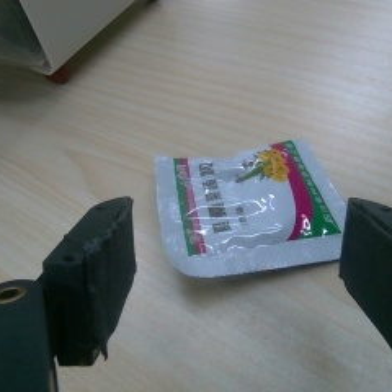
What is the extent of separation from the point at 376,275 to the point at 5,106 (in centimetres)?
23.7

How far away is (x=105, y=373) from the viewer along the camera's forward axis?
5.12 inches

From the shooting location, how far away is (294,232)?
0.479ft

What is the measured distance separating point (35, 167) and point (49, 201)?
1.10 inches

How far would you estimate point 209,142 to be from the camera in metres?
0.19

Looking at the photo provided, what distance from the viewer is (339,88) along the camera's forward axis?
0.676 ft

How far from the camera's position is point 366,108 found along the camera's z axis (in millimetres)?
194

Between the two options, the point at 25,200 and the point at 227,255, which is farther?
the point at 25,200

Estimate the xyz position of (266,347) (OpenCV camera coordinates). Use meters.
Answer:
(0.026, 0.055, 0.128)

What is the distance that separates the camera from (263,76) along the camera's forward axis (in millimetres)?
221

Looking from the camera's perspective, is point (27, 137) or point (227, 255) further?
point (27, 137)

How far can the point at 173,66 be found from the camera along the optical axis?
0.782ft

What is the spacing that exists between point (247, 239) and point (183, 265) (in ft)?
0.09

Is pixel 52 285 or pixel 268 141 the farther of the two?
pixel 268 141

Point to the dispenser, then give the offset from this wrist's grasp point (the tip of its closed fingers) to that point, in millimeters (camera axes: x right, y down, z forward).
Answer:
(35,31), offset (-101, -98, 86)

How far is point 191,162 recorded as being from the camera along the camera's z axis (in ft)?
0.57

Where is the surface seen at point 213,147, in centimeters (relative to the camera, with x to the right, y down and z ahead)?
(0.9, -2.6, 19.0)

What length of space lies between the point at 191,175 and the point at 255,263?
53 millimetres

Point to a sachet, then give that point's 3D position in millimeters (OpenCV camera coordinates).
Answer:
[250,209], at (24, 6, 152)
